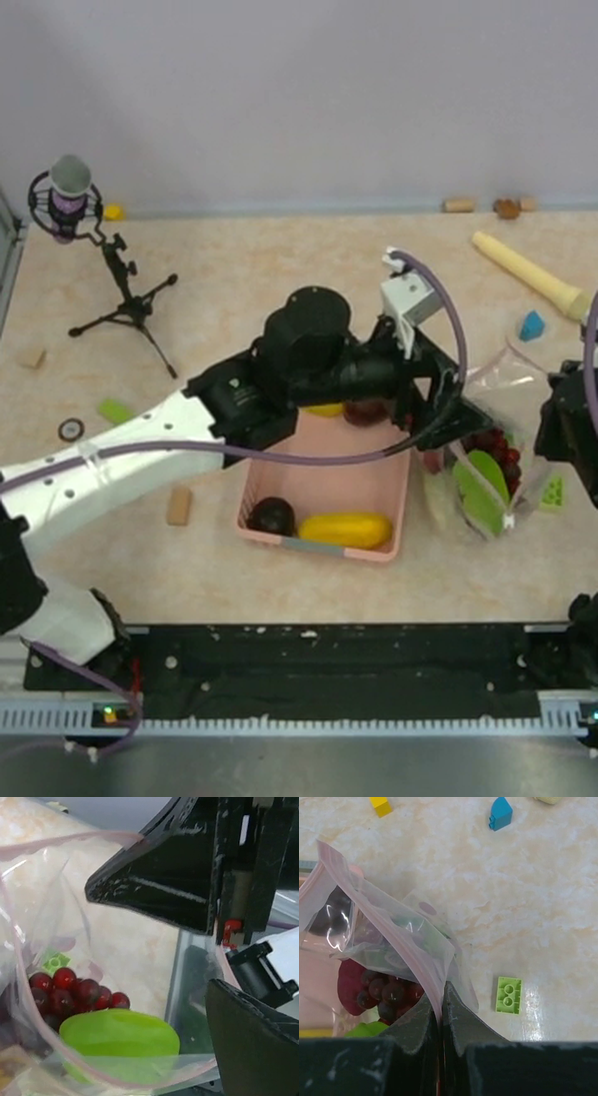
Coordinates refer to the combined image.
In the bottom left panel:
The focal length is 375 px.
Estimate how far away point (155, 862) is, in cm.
19.5
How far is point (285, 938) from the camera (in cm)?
38.2
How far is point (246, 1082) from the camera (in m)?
0.107
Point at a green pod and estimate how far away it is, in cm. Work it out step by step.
Position in the image: (120, 1041)
Edge pixels: (60, 1027), (176, 1059)
Size in pixels = √((176 - 60)² + (1059 - 1027)²) = 120 px
Actual size ≈ 8.1 cm
Distance = focal length · actual size / size in pixels = 375 · 8.1 / 120 = 25.3 cm
